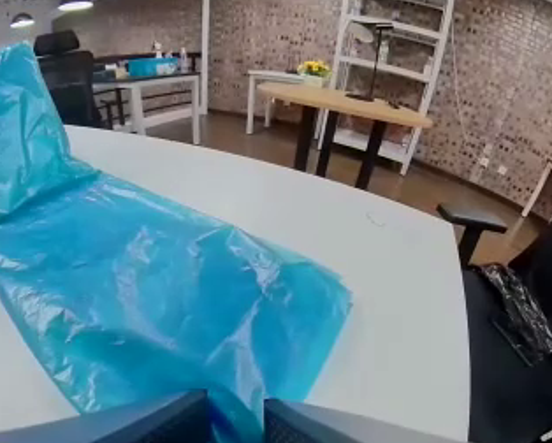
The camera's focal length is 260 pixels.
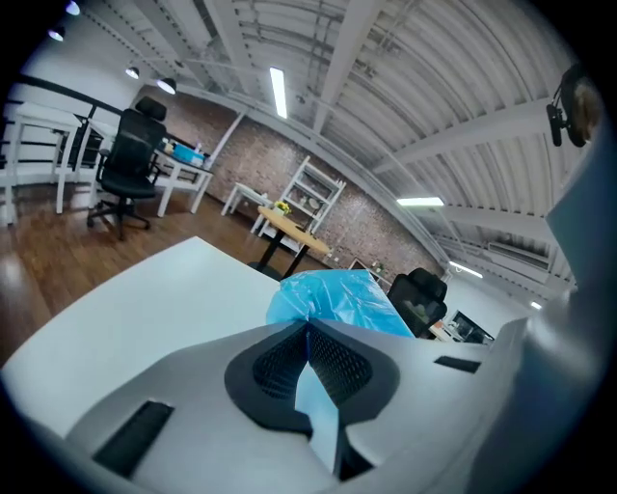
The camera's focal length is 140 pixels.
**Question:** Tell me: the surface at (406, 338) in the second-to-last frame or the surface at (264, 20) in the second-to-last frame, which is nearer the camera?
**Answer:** The surface at (406, 338) in the second-to-last frame.

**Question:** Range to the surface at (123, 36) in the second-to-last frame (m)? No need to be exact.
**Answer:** Approx. 4.2 meters.

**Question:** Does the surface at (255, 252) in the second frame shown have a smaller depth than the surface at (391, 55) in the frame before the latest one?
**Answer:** Yes.

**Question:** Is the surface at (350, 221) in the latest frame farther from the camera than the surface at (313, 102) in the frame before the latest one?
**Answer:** Yes.

